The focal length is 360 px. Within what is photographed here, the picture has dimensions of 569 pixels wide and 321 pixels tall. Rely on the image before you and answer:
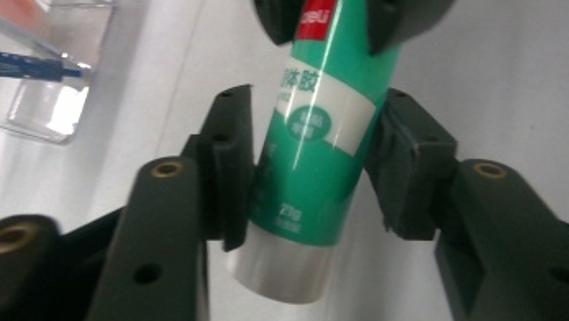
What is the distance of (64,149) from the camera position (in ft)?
0.62

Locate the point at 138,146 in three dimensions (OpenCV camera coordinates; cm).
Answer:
(-7.1, -0.7, 17.2)

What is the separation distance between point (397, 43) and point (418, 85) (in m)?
0.07

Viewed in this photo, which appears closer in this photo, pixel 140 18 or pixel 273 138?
pixel 273 138

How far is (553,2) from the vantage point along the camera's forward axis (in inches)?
4.94

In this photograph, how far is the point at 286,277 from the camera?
0.247ft

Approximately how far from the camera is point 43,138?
0.641ft

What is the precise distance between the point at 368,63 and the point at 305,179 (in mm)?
27

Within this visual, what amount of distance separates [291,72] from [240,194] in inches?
1.08

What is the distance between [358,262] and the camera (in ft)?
0.42

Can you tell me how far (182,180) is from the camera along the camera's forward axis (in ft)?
0.21

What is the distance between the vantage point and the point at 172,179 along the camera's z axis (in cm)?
6.4

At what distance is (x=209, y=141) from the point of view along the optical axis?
7.1cm

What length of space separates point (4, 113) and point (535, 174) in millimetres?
271

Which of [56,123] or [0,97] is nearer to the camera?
[56,123]

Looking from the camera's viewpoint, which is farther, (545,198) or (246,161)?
(545,198)

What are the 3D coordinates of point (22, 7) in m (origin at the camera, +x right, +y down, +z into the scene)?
(-0.137, -0.080, 0.182)
